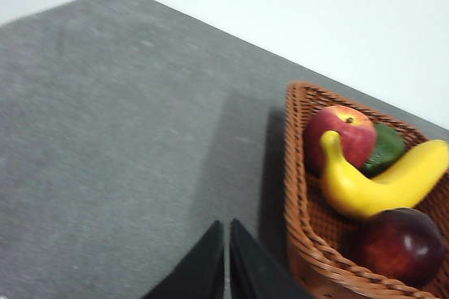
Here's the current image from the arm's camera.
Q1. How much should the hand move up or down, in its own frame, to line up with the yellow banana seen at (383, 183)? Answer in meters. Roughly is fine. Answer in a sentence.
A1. The up/down move of the end effector in its own frame that lines it up with the yellow banana seen at (383, 183) is 0.08 m down.

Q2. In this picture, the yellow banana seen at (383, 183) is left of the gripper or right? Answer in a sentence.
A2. Relative to the end effector, the yellow banana seen at (383, 183) falls on the right.

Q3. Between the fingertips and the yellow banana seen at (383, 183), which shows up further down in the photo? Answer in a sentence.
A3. In the photo, the fingertips appear further down.

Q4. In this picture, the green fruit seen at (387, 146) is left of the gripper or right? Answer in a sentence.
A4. Relative to the end effector, the green fruit seen at (387, 146) falls on the right.

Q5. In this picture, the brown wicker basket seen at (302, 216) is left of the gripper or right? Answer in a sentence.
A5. Relative to the end effector, the brown wicker basket seen at (302, 216) falls on the right.

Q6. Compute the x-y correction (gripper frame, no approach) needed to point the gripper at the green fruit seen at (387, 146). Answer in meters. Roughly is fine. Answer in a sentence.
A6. The alignment correction needed for the green fruit seen at (387, 146) in the gripper's own frame is 0.17 m to the right and 0.07 m down.

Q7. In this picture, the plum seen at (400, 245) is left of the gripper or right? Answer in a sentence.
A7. Relative to the end effector, the plum seen at (400, 245) falls on the right.

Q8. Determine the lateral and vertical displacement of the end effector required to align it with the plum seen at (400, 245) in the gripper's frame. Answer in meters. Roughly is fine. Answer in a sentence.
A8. To line the gripper up with the plum seen at (400, 245) in its own frame, it should move 0.12 m to the right and 0.08 m down.

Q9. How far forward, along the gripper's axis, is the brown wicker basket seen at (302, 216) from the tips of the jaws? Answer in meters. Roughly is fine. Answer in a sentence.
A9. Only counting the approach direction, the brown wicker basket seen at (302, 216) is forward of the fingertip plane by 0.10 m.

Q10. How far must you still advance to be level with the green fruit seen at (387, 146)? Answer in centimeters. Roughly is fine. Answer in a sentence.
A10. To be level with the green fruit seen at (387, 146), the gripper must still advance 26 cm.

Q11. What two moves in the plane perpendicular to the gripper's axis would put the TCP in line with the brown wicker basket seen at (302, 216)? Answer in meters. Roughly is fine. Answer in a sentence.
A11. The in-plane displacement from the gripper axis to the brown wicker basket seen at (302, 216) amounts to 0.05 m to the right and 0.06 m down.

